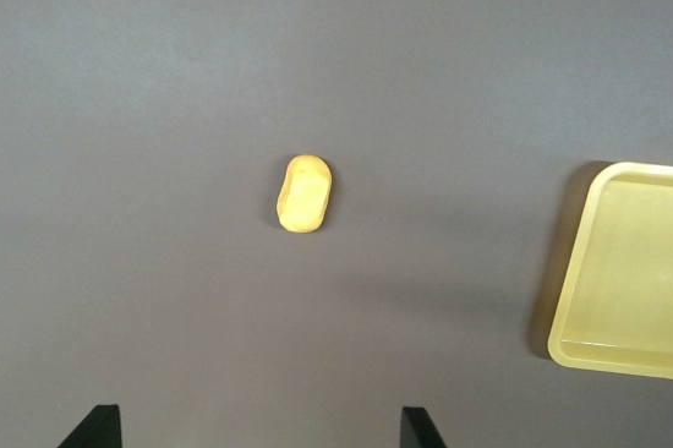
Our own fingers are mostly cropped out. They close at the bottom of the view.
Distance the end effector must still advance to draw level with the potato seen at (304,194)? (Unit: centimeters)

Something like 39.7 cm.

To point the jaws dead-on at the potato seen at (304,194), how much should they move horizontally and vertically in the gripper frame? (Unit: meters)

It's 0.024 m to the right and 0.103 m up in the gripper's frame.

